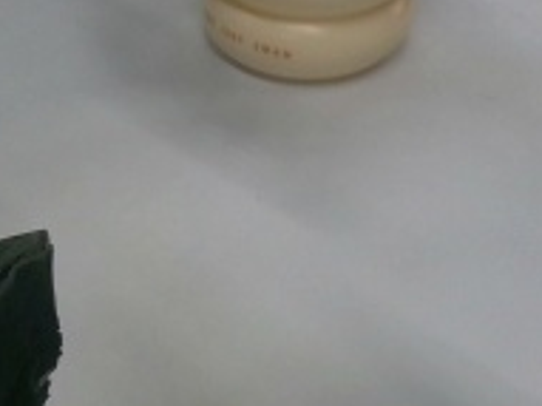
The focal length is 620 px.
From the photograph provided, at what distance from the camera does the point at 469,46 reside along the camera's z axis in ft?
1.037

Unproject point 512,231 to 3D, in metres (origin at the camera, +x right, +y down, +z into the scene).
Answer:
(0.090, 0.011, 0.234)

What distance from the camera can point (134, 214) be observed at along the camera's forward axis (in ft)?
0.776

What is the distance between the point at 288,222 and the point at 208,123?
0.067 metres

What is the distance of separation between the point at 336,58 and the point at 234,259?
11.0cm

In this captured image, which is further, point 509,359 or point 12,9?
point 12,9

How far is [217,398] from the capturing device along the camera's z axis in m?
0.186

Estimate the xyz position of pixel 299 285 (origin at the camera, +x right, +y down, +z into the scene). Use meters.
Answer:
(0.010, 0.029, 0.215)

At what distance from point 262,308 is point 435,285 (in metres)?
0.061

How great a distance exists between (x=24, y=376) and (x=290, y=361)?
0.412ft

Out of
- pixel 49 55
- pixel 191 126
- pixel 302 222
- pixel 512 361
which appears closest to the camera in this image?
pixel 512 361

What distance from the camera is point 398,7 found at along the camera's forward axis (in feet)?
0.933

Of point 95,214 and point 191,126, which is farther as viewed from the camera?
point 191,126

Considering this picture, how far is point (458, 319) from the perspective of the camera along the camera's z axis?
0.679 ft

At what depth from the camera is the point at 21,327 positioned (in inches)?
3.05

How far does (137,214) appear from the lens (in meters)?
0.237

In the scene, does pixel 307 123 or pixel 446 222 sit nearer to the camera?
pixel 446 222

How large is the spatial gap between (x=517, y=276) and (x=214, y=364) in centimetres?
11.1

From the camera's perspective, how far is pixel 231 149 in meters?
0.262

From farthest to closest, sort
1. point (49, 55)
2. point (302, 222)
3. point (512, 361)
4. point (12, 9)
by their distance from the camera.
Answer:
1. point (12, 9)
2. point (49, 55)
3. point (302, 222)
4. point (512, 361)

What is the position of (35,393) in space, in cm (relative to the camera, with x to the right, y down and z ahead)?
(-3.2, 2.6, 8.2)

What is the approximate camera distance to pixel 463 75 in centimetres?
30.0

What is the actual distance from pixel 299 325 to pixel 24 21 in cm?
23.2
